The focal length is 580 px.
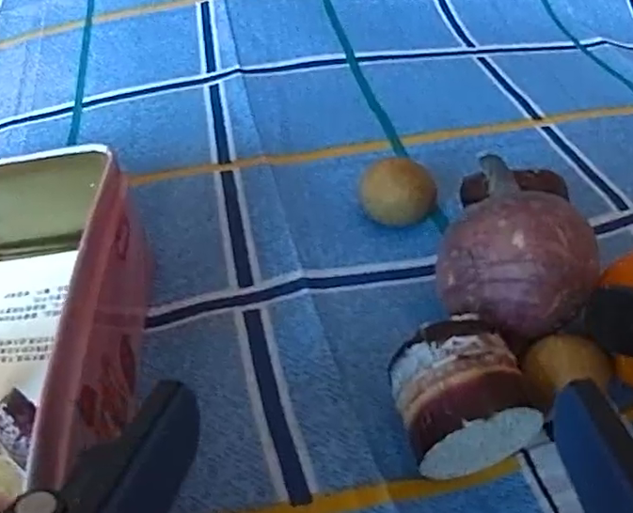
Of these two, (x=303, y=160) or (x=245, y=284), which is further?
(x=303, y=160)

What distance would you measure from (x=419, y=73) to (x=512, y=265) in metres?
0.19

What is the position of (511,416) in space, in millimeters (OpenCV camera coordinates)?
(44, 37, 122)

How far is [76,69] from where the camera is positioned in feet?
1.01

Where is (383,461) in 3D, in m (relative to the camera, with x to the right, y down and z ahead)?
(0.017, 0.054, 0.144)

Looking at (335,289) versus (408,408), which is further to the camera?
(335,289)

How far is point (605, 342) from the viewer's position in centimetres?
13.7

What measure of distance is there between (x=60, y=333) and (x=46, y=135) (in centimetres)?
19.1

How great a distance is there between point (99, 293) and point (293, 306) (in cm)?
6.6

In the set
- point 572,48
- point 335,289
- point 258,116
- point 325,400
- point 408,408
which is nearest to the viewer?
point 408,408

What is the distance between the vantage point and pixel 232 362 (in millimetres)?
172

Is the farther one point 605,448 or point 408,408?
point 408,408

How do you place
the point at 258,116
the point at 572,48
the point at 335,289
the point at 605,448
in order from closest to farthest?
1. the point at 605,448
2. the point at 335,289
3. the point at 258,116
4. the point at 572,48

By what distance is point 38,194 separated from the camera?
195mm

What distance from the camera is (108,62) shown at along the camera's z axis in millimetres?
308

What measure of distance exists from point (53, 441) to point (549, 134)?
0.25 meters

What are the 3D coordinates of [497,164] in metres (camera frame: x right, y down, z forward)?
(0.058, -0.030, 0.179)

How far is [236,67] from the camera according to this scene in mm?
302

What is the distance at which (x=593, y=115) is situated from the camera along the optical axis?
0.27m

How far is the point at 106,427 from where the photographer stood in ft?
0.44

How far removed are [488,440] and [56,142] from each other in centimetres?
24.8

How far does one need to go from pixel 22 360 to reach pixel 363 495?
121mm

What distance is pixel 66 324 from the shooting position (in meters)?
0.13
